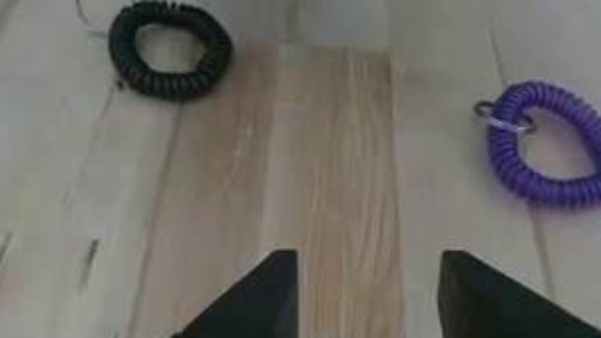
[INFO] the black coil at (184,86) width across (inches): 2
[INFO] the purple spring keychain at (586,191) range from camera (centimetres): 21
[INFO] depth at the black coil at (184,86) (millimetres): 233
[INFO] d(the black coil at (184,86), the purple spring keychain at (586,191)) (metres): 0.14
